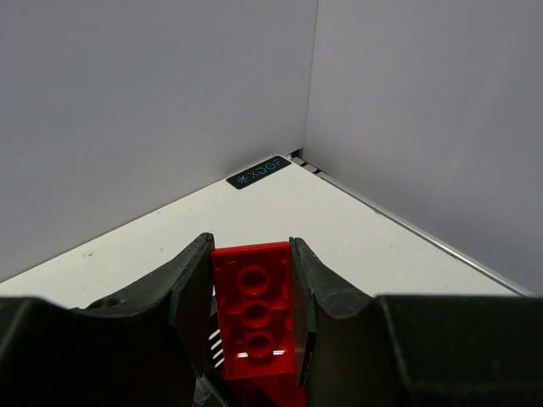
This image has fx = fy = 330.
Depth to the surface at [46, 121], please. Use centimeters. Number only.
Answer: 30.8
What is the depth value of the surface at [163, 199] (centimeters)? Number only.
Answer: 44.6
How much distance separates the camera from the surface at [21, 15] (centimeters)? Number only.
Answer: 26.1
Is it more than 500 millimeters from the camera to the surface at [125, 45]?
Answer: no
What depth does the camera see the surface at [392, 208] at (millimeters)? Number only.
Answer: 499
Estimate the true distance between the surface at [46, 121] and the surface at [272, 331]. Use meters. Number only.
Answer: 0.297
